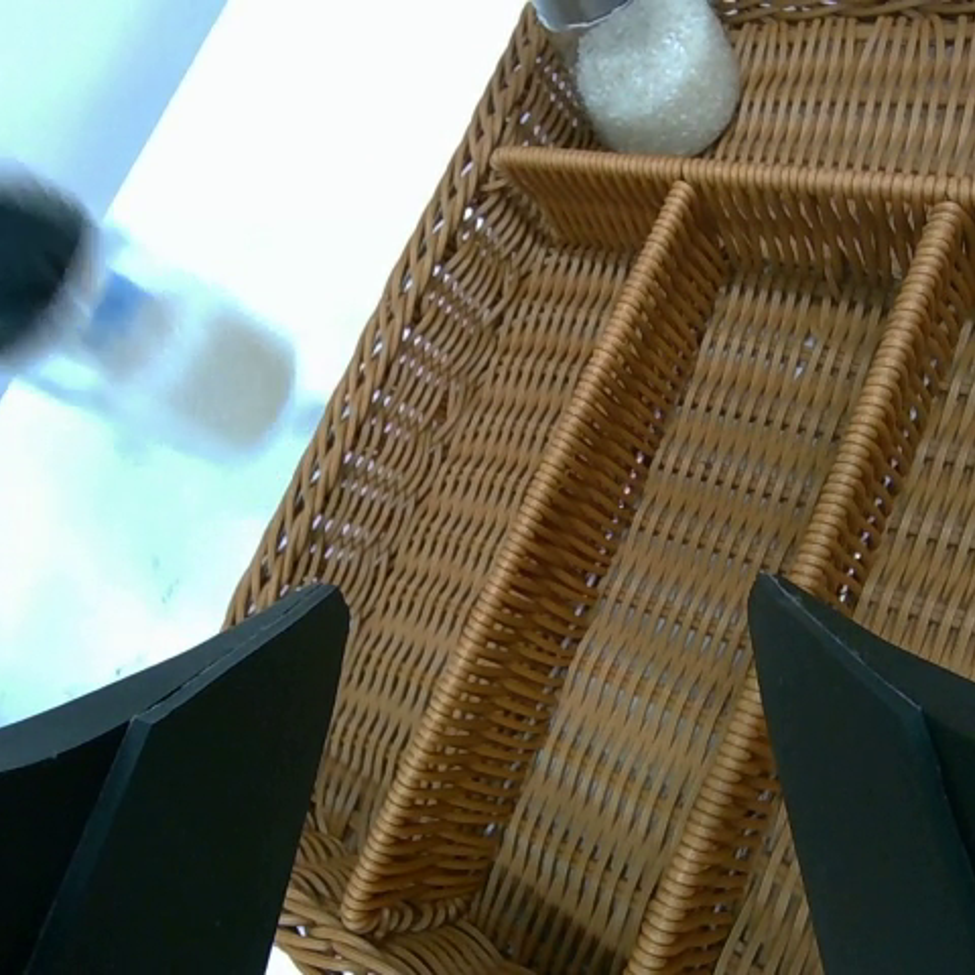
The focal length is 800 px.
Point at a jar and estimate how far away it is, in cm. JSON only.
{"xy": [653, 61], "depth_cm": 28.5}
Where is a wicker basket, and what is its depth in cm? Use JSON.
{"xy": [882, 354], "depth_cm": 20.8}
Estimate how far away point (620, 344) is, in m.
0.252
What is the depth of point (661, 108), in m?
0.299
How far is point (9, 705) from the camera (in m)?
0.442
